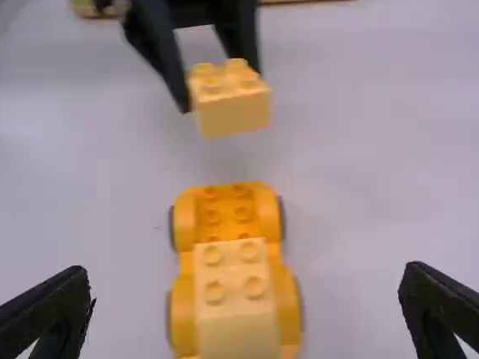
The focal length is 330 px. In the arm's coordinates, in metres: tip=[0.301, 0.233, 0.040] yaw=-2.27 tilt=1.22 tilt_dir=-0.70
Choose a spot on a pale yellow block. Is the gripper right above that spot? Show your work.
Pale yellow block: at (237, 317)
Spot straight below the gripper: (246, 329)
Gap right in the picture ~ -0.004 m
Gap up in the picture ~ 0.005 m
Picture right, in the arm's axes = (cos(yaw), sin(yaw)) = (cos(-2.27), sin(-2.27)) = (-0.644, -0.765)
Picture up, in the arm's axes = (-sin(yaw), cos(yaw)) = (0.765, -0.644)
Move = gap right * picture right + gap up * picture up = -0.004 * (-0.644, -0.765) + 0.005 * (0.765, -0.644) = (0.006, 0.000) m
Goal = tip + move = (0.301, 0.233) + (0.006, 0.000) = (0.307, 0.233) m
Distance to move = sqrt(0.006**2 + 0.000**2) = 0.006 m
Lined up (within 0.02 m)? 0.006 < 0.02, so yes
